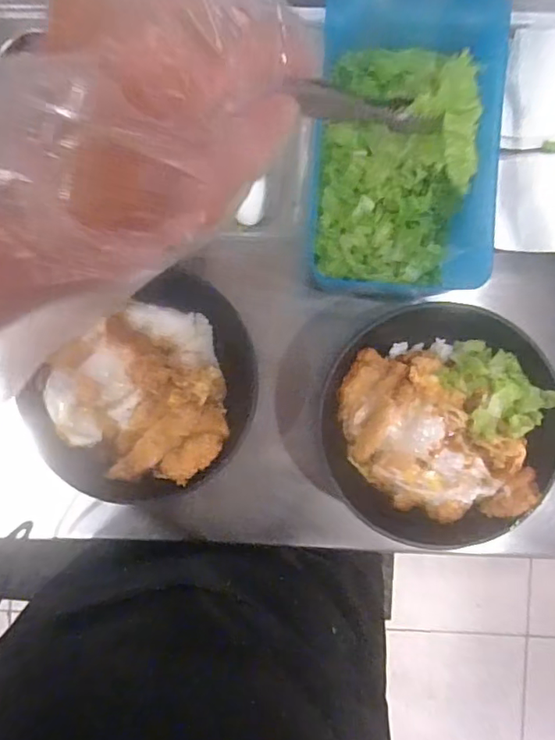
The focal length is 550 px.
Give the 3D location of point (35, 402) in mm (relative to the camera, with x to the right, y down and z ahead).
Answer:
(-192, 26, 433)

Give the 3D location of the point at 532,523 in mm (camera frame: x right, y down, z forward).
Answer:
(239, 144, 523)

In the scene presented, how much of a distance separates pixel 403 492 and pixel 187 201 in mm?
315

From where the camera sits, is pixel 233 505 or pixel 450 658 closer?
pixel 233 505

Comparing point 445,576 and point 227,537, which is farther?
point 445,576

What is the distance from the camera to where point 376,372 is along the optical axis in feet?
1.421

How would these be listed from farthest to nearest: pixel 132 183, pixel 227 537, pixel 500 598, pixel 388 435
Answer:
pixel 500 598 → pixel 227 537 → pixel 388 435 → pixel 132 183

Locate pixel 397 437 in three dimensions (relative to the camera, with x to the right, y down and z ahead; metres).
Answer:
(0.090, 0.051, 0.419)

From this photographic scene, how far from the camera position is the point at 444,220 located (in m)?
0.451

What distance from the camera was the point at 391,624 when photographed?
1.260 m

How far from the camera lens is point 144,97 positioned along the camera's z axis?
0.151 m

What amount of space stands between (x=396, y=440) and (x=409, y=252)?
149 millimetres

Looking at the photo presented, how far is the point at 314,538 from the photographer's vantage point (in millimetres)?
483

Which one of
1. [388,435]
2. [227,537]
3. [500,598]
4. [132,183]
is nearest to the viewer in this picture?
[132,183]

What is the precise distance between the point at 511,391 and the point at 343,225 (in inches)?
7.08

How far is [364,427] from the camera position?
432 millimetres

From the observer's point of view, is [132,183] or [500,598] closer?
[132,183]

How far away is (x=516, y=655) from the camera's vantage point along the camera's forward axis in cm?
126.1

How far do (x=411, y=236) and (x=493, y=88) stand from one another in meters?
0.111

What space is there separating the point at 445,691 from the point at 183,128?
143.1 cm

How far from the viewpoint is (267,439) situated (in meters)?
0.503

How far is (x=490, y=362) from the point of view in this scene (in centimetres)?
44.0

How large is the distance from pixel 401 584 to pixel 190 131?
4.172 ft
